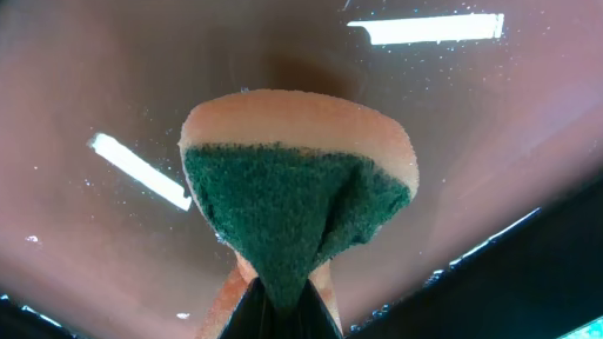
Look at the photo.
1. how far apart the spot at pixel (517, 228) and the spot at pixel (32, 61)
(Unit: centimetres)
17.4 cm
2. Tell me the distance between the camera and the spot at pixel (32, 61). (Unit: centimetres)
11.3 cm
3. For this photo, is the sponge seen at (296, 195) or the spot at pixel (496, 91) closer to the camera?
the sponge seen at (296, 195)
4. Give the depth of the spot at pixel (128, 308) relative to the camera. (Unit: centimetres)
16.5 cm
